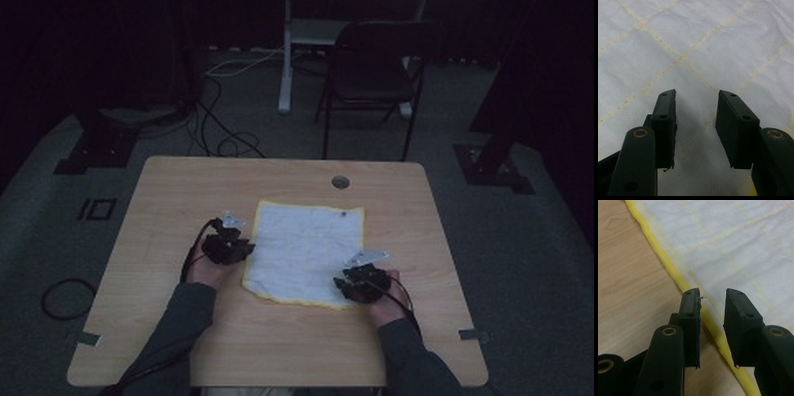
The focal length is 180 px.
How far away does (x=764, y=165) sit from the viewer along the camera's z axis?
66mm

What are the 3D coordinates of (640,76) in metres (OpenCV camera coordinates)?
(-0.047, -0.018, 0.145)

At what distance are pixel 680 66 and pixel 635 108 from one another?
0.053 m

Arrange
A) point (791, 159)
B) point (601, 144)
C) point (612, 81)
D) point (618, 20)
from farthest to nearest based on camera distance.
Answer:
point (618, 20)
point (612, 81)
point (601, 144)
point (791, 159)

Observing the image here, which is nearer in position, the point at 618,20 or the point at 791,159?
the point at 791,159

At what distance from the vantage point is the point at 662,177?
0.393 feet

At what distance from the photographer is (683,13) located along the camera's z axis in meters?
0.171

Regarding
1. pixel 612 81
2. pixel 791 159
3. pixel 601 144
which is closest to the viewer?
pixel 791 159

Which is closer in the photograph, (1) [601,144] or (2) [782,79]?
(1) [601,144]

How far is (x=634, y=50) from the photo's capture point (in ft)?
0.504

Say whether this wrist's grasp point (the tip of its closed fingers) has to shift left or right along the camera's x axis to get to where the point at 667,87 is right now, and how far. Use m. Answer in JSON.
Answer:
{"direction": "left", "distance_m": 0.022}

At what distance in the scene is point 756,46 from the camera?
168 millimetres

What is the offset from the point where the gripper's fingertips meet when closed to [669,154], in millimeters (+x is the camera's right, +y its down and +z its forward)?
(-10, 18, -36)

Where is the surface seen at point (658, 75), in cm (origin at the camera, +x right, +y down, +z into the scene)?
(-3.2, -1.9, 14.8)

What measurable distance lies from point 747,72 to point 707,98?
0.042m

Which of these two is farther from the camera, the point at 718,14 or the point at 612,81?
the point at 718,14

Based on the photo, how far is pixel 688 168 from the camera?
0.407 feet

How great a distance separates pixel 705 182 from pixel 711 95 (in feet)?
0.212

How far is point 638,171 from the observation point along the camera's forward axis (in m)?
0.050

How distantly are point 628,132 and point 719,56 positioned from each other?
116mm

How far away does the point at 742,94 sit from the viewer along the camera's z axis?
0.489 feet

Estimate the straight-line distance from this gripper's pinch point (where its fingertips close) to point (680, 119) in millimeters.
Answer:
27

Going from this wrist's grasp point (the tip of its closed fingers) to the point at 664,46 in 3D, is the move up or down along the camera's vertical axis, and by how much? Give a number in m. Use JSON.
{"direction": "up", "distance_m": 0.053}

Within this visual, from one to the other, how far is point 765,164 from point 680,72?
0.343 ft

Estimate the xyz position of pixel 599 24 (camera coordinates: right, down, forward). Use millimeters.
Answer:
(-92, -69, 159)

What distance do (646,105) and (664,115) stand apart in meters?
0.065

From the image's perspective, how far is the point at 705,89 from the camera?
0.484 feet
